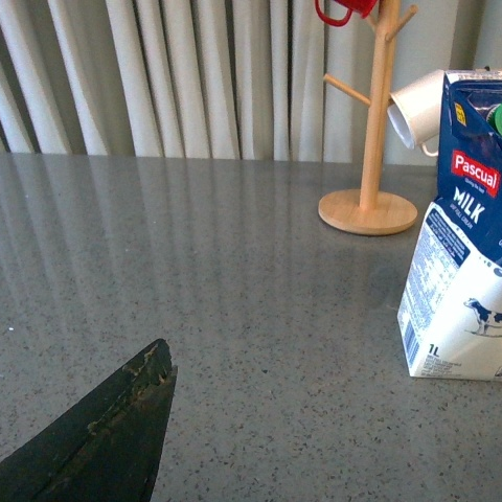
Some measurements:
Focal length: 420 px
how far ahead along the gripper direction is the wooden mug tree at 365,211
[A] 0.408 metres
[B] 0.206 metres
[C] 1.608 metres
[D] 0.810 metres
A

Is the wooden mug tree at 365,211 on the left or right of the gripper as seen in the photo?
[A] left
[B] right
B

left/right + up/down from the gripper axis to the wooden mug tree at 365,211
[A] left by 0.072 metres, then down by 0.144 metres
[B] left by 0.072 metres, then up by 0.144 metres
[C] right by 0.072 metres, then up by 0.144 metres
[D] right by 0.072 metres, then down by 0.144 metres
D

